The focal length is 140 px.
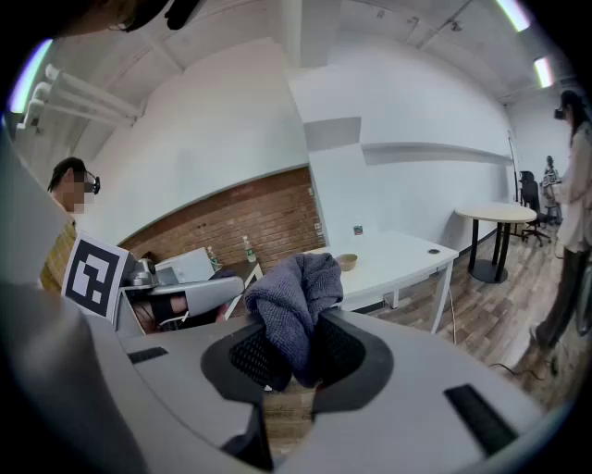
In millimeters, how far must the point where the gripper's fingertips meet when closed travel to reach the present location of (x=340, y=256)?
618

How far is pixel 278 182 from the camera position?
1.113 meters

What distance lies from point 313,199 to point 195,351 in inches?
46.35

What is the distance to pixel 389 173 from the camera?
109.0cm

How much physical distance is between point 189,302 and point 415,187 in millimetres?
1712

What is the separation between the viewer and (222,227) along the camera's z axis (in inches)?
46.23

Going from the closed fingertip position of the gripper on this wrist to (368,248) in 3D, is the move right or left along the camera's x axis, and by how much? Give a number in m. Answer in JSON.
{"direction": "right", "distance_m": 0.421}

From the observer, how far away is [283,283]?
0.090m

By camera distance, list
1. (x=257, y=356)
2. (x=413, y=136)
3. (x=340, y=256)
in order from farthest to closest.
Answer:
(x=413, y=136) → (x=340, y=256) → (x=257, y=356)

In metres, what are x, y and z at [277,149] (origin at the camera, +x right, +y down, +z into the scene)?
(-0.160, -0.666, 0.940)

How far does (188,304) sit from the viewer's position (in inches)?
3.99

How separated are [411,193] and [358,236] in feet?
2.802

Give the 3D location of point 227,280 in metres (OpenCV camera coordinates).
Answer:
(-0.079, 0.047, 0.140)

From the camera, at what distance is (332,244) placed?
102.9 centimetres

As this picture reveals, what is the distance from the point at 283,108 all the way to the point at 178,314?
1.338 meters

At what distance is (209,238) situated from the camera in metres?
1.189

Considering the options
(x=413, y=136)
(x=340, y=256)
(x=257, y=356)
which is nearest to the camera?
(x=257, y=356)

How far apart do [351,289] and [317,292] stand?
1.484 feet

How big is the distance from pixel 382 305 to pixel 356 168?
124.2cm

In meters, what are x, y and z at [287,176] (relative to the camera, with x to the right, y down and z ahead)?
(-0.100, -0.514, 1.103)

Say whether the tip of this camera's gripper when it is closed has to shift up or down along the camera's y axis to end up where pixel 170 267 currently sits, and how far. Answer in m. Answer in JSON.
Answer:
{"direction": "down", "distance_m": 0.136}

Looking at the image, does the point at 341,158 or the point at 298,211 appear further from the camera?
the point at 298,211

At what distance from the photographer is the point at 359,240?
0.912m

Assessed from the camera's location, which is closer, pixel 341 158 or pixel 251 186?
pixel 341 158

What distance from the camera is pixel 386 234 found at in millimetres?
918

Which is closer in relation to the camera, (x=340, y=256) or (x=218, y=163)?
(x=340, y=256)

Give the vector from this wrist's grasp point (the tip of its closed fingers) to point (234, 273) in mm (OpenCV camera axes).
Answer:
(-487, 219, 883)
